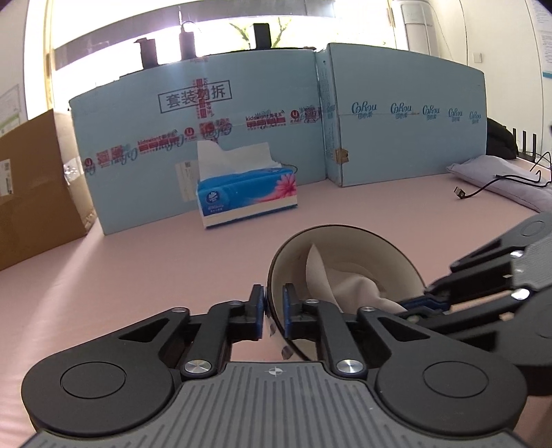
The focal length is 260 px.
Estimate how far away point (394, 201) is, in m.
0.412
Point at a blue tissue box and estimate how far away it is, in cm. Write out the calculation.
Location: (227, 198)
Opposite edges: (199, 204), (295, 182)
Size in the image = sqrt((295 - 199)^2 + (204 - 182)^2) = 98 px
Physical size ≈ 15.5 cm
Distance from the camera = focal length * physical size / size in the image = 260 * 15.5 / 98 = 41.1 cm
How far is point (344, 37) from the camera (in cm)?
197.4
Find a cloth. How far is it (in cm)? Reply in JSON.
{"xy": [351, 289], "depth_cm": 17.0}
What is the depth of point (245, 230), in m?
0.382
